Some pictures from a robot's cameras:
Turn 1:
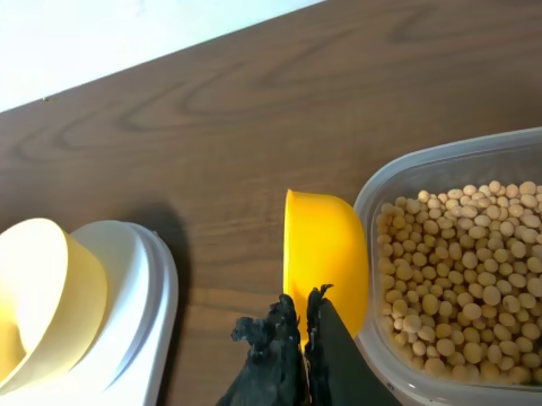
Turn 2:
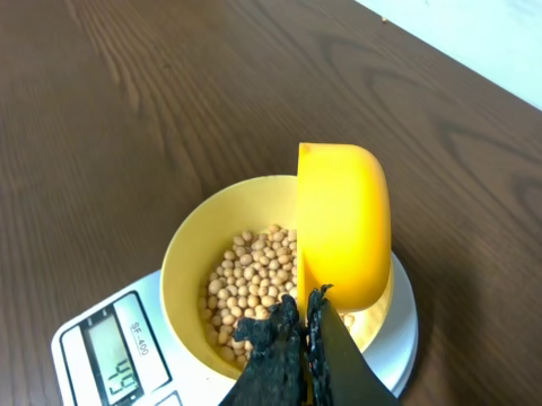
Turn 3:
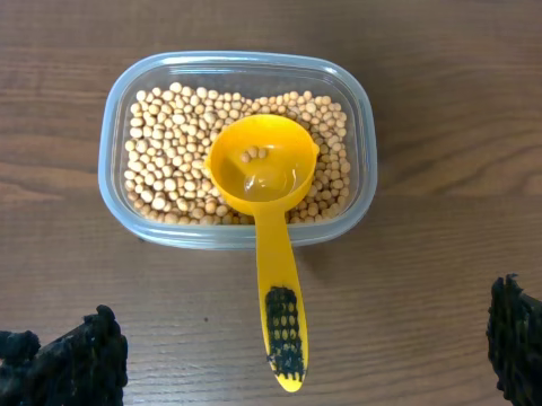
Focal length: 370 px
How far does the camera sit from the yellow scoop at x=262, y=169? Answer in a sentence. The estimated depth of the yellow scoop at x=262, y=169 from the camera is 245 millimetres.
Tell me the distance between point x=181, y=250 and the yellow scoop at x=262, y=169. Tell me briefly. Straight-line distance, point x=181, y=250 to the yellow scoop at x=262, y=169: 86 millimetres.
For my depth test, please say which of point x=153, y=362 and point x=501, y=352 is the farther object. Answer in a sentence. When point x=153, y=362 and point x=501, y=352 are compared by camera distance, the farther is point x=153, y=362.
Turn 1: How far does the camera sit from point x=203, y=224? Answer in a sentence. The camera is separated from point x=203, y=224 by 317 millimetres.
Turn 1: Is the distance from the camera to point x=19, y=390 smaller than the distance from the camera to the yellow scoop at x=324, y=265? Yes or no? No
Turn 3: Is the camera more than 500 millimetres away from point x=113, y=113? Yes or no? No
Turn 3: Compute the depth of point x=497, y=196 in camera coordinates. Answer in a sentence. Point x=497, y=196 sits 290 millimetres from the camera.
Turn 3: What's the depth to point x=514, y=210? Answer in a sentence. Point x=514, y=210 appears at a camera distance of 288 millimetres.
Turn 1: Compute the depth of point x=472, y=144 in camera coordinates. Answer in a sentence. The range from the camera to point x=472, y=144 is 173 millimetres.
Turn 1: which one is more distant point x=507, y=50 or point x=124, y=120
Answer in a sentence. Between point x=507, y=50 and point x=124, y=120, the more distant from the lens is point x=124, y=120.
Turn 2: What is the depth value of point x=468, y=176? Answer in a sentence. Seen from the camera, point x=468, y=176 lies at a depth of 322 millimetres.
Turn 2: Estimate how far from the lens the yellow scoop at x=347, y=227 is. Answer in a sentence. From where the picture was taken, the yellow scoop at x=347, y=227 is about 108 millimetres away.
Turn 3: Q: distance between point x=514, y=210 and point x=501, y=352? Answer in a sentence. The segment joining point x=514, y=210 and point x=501, y=352 has a length of 260 millimetres.
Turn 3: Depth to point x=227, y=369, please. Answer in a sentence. Measured from the camera, point x=227, y=369 is 252 millimetres away.
